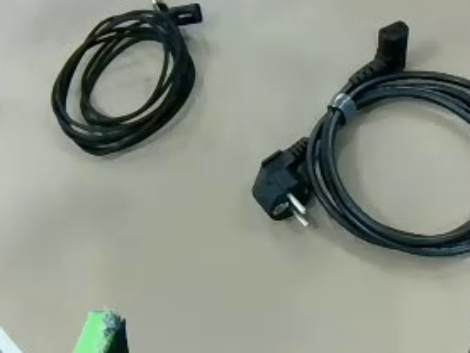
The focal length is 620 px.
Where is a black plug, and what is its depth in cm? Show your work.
Position in the image: (280, 190)
Opposite edges: (282, 150), (282, 219)
Apparent size = 219 - 150 = 69 px
Physical size: about 5.0 cm
Depth = focal length * physical size / apparent size = 620 * 5.0 / 69 = 44.9 cm
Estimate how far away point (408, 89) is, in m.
0.446
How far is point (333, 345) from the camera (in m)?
0.395
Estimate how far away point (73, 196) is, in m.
0.511
